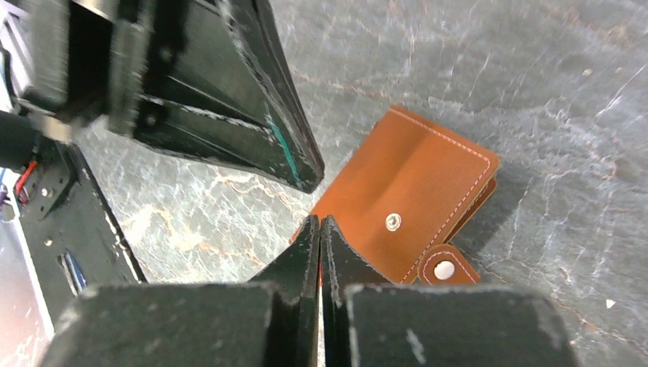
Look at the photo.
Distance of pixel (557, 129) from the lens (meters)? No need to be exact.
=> About 0.17 m.
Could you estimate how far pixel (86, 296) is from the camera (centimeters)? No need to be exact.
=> About 3 cm.
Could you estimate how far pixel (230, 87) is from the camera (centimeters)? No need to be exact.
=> About 13 cm.
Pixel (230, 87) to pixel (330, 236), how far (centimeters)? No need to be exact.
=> About 7 cm.
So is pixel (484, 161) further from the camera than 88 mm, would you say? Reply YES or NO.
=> YES.
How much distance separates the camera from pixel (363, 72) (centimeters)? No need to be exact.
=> About 23 cm.
